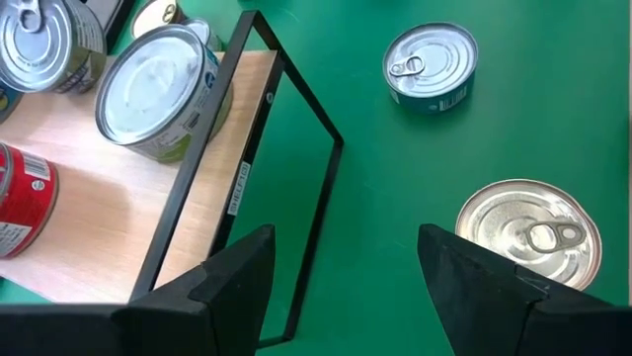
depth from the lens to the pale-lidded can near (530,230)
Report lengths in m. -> About 0.216 m
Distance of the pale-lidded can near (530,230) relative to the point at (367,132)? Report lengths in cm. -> About 17.1 cm
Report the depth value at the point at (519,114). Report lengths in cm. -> About 28.5 cm
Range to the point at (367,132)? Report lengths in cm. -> About 33.2 cm
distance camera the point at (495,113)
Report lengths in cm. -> About 29.3 cm
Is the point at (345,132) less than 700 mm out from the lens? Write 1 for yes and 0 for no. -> 1
